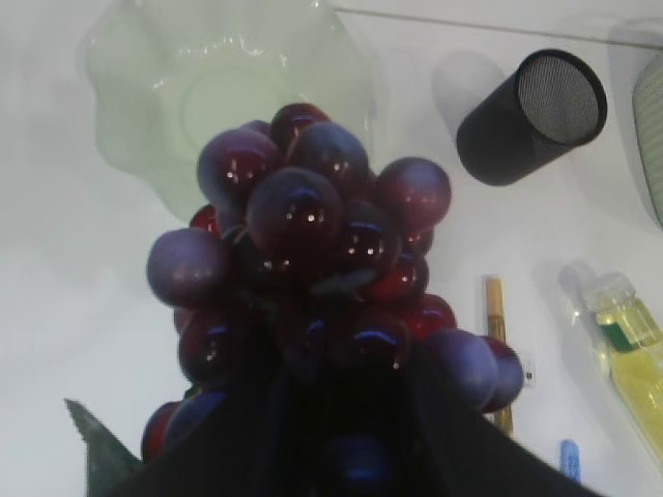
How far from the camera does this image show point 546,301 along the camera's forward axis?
472 mm

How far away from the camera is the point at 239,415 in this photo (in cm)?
8.2

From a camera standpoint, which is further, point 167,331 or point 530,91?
point 530,91

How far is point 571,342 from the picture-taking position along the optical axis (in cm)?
46.8

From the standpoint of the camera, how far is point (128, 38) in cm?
40.5

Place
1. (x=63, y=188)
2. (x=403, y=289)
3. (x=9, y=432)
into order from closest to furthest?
(x=403, y=289) → (x=9, y=432) → (x=63, y=188)

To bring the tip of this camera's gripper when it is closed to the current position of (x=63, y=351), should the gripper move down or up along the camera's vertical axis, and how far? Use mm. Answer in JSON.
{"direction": "down", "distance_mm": 55}

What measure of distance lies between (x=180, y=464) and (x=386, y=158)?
42.0 cm

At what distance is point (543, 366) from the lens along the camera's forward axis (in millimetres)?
456

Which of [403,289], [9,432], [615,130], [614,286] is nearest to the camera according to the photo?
[403,289]

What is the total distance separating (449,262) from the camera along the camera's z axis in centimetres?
46.0

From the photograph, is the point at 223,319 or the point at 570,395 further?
the point at 570,395

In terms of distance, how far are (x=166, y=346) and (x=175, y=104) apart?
0.200 meters

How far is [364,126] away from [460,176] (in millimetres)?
103

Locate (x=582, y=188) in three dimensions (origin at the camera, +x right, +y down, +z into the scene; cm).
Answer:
(25.0, -4.2, 51.2)

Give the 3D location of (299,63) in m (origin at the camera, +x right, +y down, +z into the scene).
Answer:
(-0.028, -0.145, 0.441)

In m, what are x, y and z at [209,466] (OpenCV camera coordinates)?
(-0.016, 0.031, 0.068)

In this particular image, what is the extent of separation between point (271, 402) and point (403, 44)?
0.475 meters

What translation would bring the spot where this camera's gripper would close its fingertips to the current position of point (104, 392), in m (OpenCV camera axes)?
(-0.167, 0.085, 0.252)

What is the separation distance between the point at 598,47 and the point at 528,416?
39.7 cm

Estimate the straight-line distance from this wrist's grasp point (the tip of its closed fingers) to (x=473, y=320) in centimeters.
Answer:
35.6

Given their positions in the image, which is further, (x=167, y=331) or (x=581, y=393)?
(x=581, y=393)

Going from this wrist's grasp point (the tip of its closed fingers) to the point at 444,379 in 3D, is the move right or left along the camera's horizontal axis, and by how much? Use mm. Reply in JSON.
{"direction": "right", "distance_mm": 18}

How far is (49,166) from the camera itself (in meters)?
0.401

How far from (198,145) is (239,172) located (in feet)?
1.120

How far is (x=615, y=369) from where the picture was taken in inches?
18.03

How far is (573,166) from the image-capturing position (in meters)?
0.515
